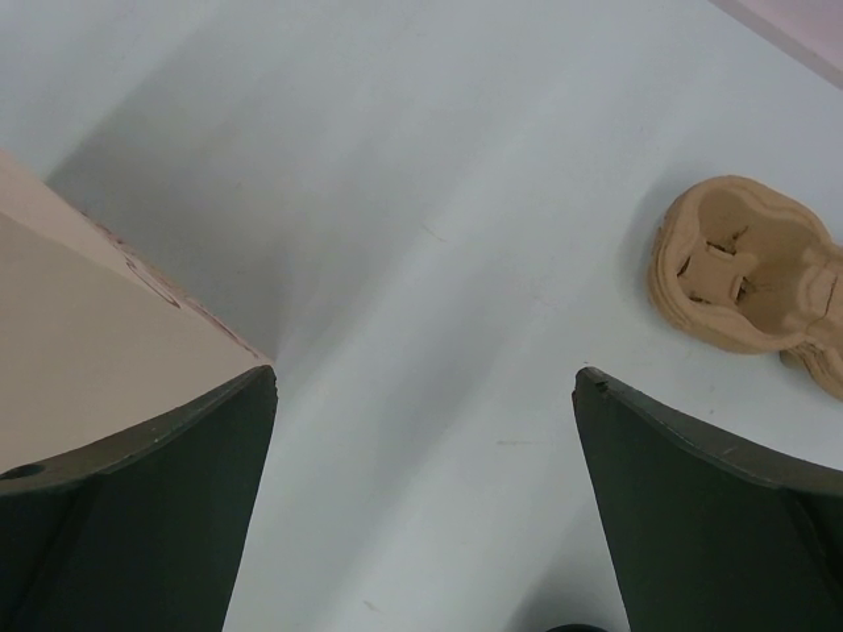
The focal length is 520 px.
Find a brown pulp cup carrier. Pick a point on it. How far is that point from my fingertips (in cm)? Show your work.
Where the fingertips would meet: at (423, 378), depth ≈ 14.9 cm
Brown pulp cup carrier: at (747, 266), depth ≈ 36.1 cm
Ahead = object depth - fingertip depth = 36.1 - 14.9 = 21.2 cm
Right of the fingertips ≈ 22.7 cm
Down from the fingertips ≈ -5.4 cm
Distance = √(ahead² + right² + down²) = √(21.2² + 22.7² + (-5.4)²) = 31.5 cm
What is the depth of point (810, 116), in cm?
41.2
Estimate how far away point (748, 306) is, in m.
0.348
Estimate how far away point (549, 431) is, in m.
0.354
